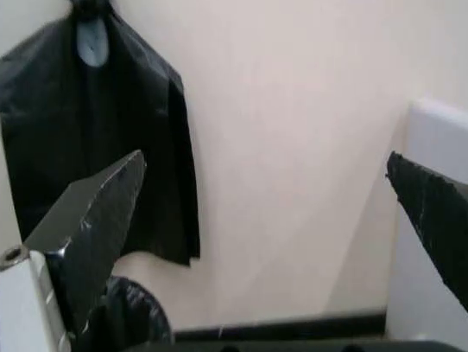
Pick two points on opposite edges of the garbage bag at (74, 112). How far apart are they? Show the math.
Real span: about 27.8 cm
Edge pixels: (0, 124), (183, 97)
Span in pixels = sqrt((183 - 0)^2 + (124 - 97)^2) = 185 px
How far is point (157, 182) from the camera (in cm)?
50.5
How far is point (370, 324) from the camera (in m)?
0.642
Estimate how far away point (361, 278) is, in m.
0.614
